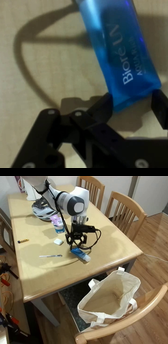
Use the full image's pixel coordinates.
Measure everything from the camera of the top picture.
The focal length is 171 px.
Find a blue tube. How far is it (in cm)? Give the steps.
Position in the image: (125, 53)
Opposite edges: (96, 56), (143, 39)
Apparent size = sqrt((143 - 96)^2 + (56 - 39)^2) = 50 px
True size ≈ 4.1 cm
Depth = focal length * true size / apparent size = 171 * 4.1 / 50 = 14.0 cm
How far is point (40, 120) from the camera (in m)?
0.11
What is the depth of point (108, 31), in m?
0.13
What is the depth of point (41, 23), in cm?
14.0
